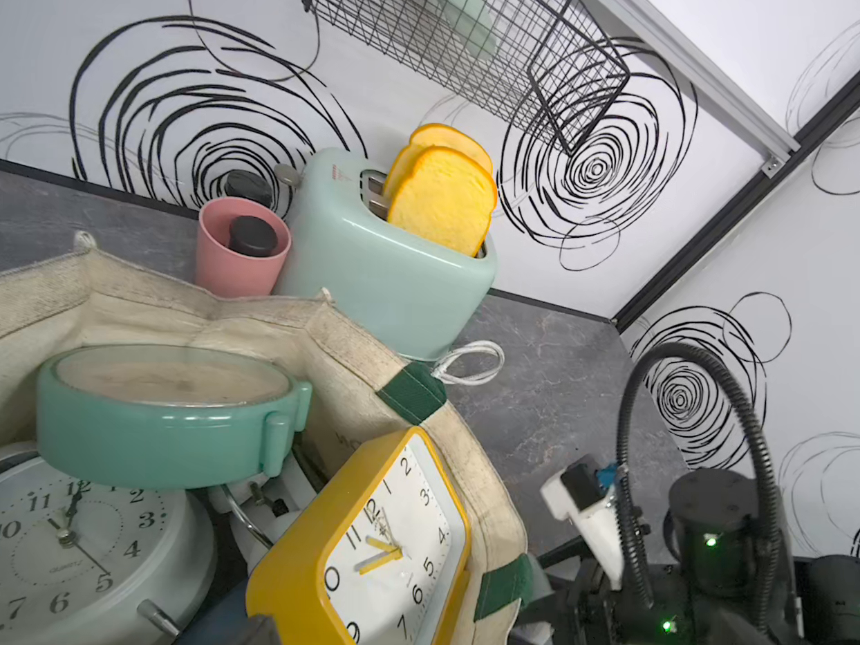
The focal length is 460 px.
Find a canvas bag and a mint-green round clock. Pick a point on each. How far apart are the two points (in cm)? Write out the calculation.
Canvas bag: pixel (45, 301), depth ≈ 20.6 cm
Mint-green round clock: pixel (156, 417), depth ≈ 22.0 cm
Gap across the image ≈ 6.3 cm
Depth gap = 22.0 - 20.6 = 1.4 cm
Straight-line distance = √(gap across the image² + depth gap²) = √(6.3² + 1.4²) = 6.5 cm
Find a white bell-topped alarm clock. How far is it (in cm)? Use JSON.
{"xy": [59, 575], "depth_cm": 22.2}
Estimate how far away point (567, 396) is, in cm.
75.9
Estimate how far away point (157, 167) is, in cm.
53.9
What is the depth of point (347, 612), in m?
0.222
